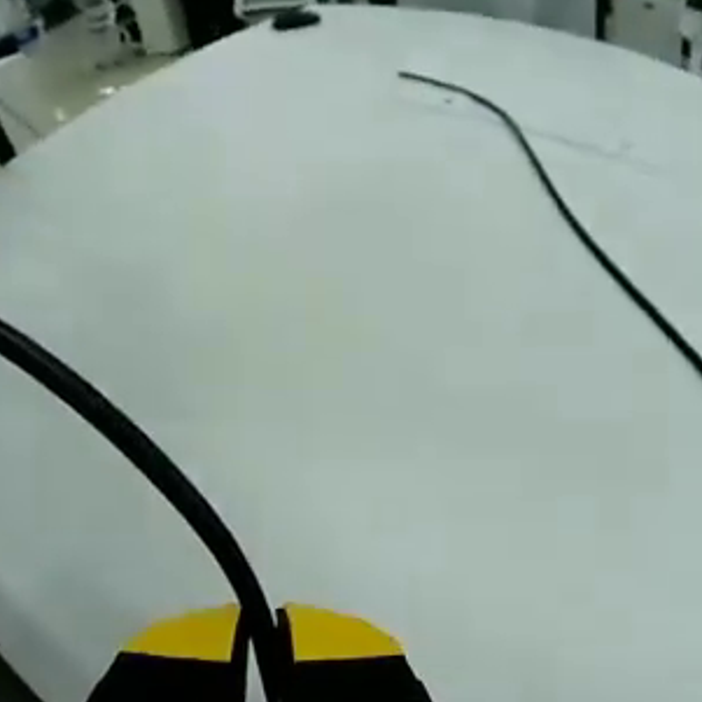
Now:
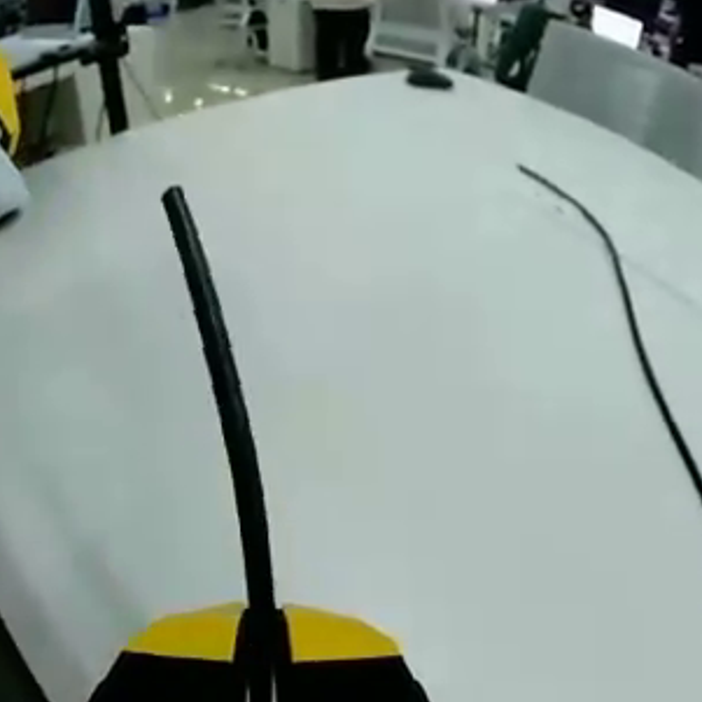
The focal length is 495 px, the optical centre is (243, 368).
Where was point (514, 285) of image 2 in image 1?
[420, 188]
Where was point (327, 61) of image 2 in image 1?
[201, 34]
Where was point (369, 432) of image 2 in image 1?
[305, 372]
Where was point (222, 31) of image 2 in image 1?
[93, 35]
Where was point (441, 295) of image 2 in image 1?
[348, 218]
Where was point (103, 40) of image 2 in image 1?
out of view
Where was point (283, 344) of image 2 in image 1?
[201, 313]
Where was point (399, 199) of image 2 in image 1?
[287, 141]
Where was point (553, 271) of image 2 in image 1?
[458, 163]
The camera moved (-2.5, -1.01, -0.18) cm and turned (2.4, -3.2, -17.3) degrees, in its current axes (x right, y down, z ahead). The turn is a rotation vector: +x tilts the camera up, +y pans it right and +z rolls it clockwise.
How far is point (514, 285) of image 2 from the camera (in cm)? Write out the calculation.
In image 1: (420, 188)
Lens distortion: too large to triangulate
Estimated depth ≈ 35.1 cm
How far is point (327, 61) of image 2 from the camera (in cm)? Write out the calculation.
In image 1: (201, 34)
Lens distortion: too large to triangulate
Estimated depth ≈ 318.4 cm
